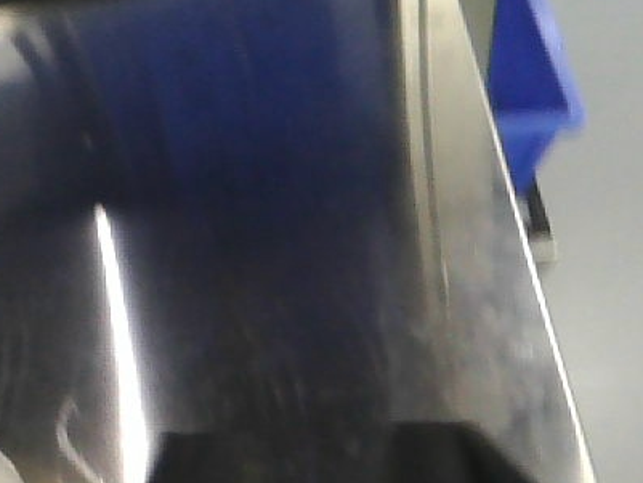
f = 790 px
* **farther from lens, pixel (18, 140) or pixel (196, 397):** Pixel (18, 140).
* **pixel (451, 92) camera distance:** 16 inches.
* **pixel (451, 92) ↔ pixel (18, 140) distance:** 9 inches.
